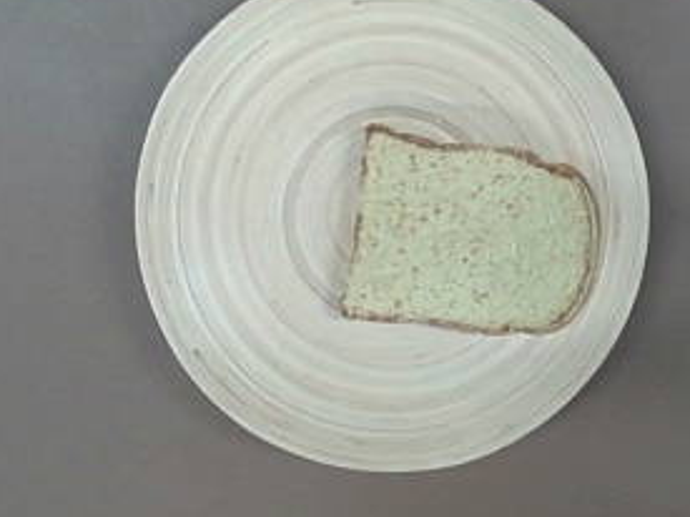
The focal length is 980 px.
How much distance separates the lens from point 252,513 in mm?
640

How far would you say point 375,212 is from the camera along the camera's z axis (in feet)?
1.881

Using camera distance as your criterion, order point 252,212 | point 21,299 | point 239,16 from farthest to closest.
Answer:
point 21,299
point 252,212
point 239,16

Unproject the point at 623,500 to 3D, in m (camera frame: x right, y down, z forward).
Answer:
(0.182, 0.158, 0.623)

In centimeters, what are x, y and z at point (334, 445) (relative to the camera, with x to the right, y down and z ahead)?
(-0.5, 11.4, 59.4)

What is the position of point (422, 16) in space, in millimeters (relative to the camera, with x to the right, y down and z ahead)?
(45, -139, 556)

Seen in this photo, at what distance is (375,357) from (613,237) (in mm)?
160

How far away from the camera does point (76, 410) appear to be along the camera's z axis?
0.637 meters

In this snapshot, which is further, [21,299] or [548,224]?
[21,299]

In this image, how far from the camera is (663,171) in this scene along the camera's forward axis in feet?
1.939

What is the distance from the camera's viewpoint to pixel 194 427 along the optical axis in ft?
2.080

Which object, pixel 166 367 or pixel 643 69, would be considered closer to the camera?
pixel 643 69

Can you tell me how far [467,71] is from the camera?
0.565 metres

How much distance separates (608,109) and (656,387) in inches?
7.31

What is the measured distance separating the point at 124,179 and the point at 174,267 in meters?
0.073

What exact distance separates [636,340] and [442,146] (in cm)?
17.8

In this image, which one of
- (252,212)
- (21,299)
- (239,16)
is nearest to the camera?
(239,16)

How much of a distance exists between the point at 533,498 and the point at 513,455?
32 millimetres

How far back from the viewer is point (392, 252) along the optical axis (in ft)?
1.884

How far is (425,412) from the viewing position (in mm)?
592

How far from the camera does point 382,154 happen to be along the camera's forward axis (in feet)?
1.866

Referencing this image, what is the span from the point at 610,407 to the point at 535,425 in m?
0.069

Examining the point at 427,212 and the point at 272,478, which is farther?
the point at 272,478
